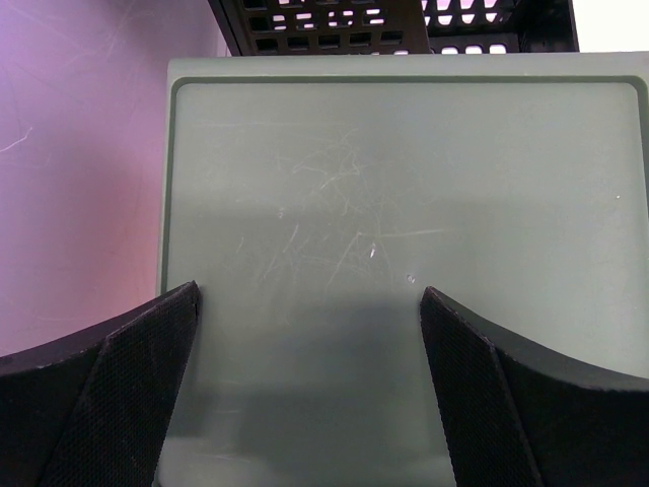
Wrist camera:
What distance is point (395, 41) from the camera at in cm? 25.8 cm
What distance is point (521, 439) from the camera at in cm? 7.2 cm
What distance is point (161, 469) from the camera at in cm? 14.3 cm
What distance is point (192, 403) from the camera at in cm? 14.6 cm
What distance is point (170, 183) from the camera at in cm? 15.6 cm
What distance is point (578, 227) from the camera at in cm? 15.2 cm
